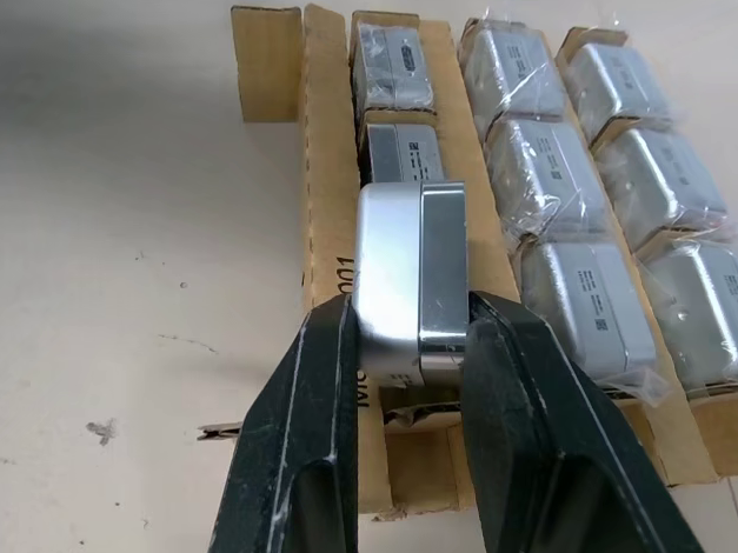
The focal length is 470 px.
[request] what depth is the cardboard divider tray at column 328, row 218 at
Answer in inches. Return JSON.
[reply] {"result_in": 5}
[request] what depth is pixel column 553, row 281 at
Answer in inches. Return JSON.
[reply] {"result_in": 5}
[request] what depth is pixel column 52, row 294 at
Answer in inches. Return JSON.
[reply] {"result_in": 6}
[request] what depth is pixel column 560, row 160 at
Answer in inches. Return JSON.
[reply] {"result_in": 6}
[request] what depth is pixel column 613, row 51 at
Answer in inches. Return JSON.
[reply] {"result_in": 7}
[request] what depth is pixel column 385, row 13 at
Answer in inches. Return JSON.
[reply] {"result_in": 7}
